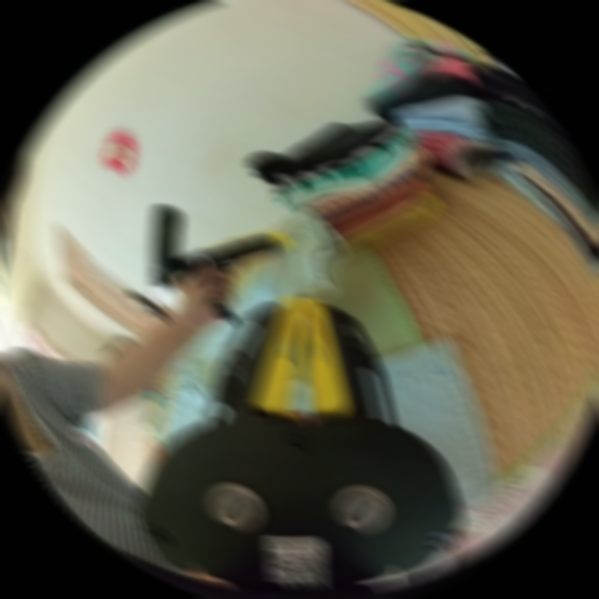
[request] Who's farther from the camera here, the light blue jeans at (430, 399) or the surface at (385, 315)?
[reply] surface at (385, 315)
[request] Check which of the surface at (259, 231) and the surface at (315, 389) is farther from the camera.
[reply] surface at (259, 231)
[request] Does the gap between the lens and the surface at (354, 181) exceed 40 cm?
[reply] no
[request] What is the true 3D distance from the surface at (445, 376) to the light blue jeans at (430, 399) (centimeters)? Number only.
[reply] 3.2
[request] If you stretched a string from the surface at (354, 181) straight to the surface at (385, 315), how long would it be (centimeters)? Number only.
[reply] 25.4
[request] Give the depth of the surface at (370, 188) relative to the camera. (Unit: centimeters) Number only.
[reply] 27.5
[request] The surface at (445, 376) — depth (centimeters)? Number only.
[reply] 15.3
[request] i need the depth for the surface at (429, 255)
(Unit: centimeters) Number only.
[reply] 25.8
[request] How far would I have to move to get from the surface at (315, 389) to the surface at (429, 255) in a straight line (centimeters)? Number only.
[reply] 32.0
